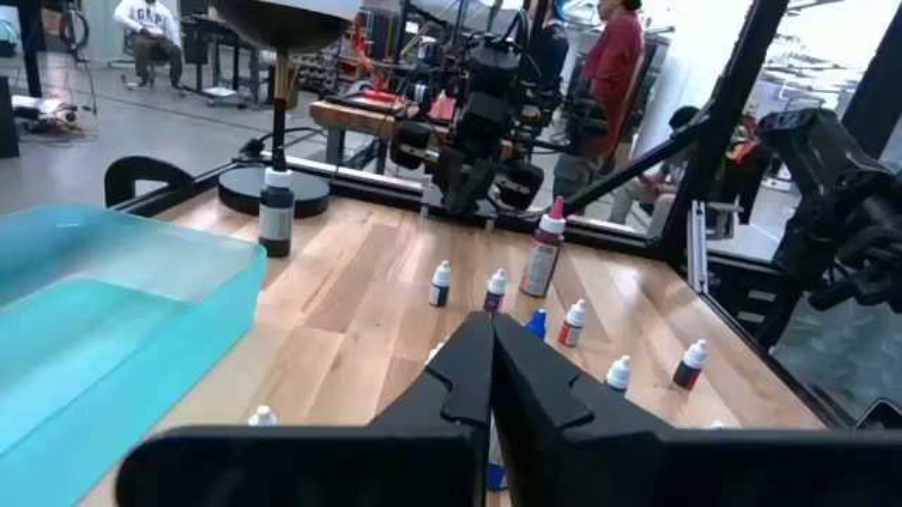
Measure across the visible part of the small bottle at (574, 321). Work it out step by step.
True size ≈ 4.4 cm
Opposite edges: (565, 344), (583, 300)
Size in pixels = √((583 − 565)² + (344 − 300)²) = 48 px
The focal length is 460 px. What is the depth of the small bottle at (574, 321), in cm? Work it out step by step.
Distance = focal length × true size ÷ size in pixels = 460 × 4.4 ÷ 48 = 42.2 cm
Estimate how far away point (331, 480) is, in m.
0.036
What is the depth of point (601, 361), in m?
0.401
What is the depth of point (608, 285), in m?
0.547
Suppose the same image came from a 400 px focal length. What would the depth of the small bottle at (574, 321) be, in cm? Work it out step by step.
Distance = focal length × true size ÷ size in pixels = 400 × 4.4 ÷ 48 = 36.7 cm
